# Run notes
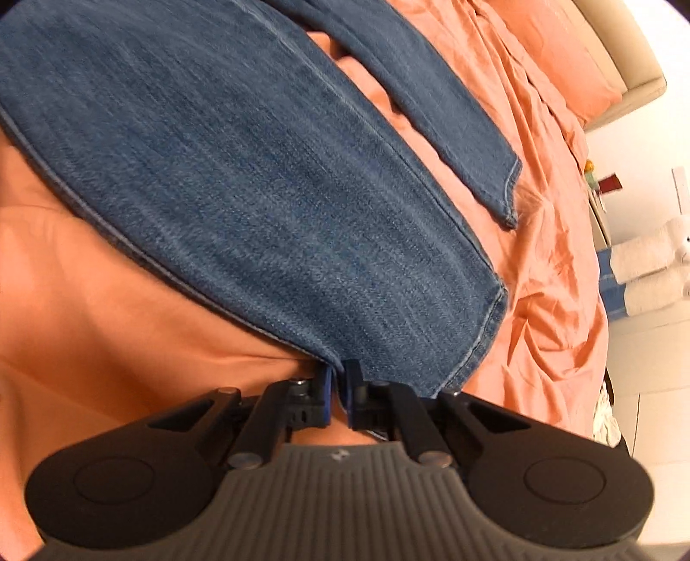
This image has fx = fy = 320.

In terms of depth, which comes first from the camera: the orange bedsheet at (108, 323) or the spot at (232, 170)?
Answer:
the orange bedsheet at (108, 323)
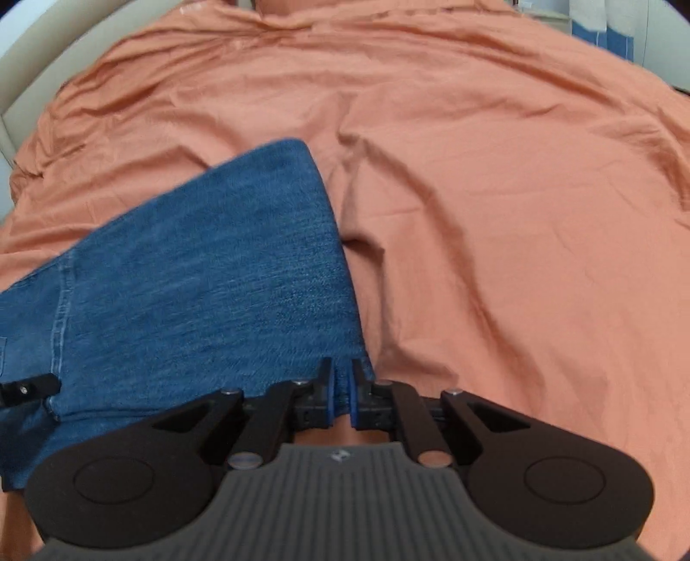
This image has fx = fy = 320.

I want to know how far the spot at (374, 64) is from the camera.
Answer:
31.8 centimetres
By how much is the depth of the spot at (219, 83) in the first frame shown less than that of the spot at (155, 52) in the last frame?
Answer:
38.3 centimetres
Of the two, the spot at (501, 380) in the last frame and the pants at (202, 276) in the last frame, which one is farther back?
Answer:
the pants at (202, 276) in the last frame
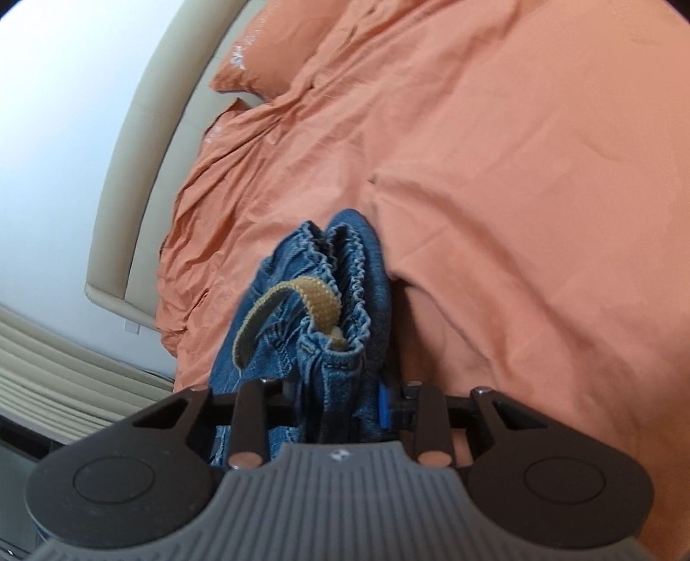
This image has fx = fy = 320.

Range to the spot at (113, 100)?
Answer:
87.5 centimetres
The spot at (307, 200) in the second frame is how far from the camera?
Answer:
20.3 centimetres
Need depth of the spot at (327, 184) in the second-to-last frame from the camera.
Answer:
21.6 centimetres
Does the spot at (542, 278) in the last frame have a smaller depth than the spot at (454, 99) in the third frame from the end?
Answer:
yes
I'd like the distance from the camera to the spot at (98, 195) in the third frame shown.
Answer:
108.0 centimetres
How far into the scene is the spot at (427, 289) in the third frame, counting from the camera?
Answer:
16.7 centimetres
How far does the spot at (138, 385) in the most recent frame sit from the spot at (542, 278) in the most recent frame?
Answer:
198.1 centimetres
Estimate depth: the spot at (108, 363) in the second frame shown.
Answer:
17.2 centimetres
